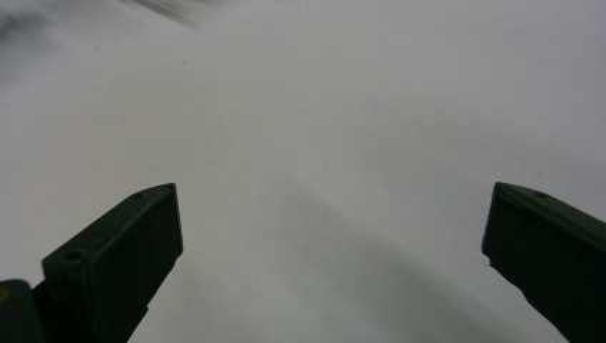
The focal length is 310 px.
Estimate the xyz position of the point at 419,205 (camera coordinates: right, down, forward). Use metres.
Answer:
(0.057, 0.017, 0.152)

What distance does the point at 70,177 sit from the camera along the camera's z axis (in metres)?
0.200

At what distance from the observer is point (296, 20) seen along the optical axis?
0.864 ft

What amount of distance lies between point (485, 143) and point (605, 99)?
2.89 inches

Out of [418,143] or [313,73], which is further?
[313,73]

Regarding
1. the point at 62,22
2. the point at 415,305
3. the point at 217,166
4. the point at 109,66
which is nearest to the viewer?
the point at 415,305

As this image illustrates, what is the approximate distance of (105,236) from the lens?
0.211 feet

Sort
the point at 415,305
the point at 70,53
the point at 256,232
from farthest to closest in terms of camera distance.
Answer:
the point at 70,53
the point at 256,232
the point at 415,305

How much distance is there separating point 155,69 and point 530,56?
275 mm

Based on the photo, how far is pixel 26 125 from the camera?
0.240m

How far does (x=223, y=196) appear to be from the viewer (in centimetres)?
17.3

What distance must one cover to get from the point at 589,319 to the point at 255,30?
270 millimetres

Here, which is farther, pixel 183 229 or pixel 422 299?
pixel 183 229

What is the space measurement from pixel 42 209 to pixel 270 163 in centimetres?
14.4

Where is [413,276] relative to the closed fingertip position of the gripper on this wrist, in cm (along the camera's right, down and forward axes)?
(3.9, 3.9, 2.2)

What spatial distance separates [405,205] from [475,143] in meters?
0.055

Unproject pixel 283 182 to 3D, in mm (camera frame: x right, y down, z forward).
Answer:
(-10, 6, 172)

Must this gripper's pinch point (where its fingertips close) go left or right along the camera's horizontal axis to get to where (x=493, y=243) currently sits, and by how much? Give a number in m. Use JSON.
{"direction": "right", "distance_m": 0.045}

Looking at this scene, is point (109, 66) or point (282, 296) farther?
point (109, 66)

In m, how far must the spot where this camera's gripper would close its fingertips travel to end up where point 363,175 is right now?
0.060

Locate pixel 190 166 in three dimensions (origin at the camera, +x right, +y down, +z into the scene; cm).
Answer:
(-6.8, -0.3, 18.9)

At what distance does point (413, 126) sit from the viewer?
0.180 meters

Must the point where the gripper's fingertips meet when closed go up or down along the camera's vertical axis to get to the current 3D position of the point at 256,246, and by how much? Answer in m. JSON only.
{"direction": "down", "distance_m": 0.031}

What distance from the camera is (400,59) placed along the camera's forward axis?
215mm

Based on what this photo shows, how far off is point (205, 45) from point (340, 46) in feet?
0.384

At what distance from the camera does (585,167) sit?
0.492ft

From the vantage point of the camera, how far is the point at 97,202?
18.5cm
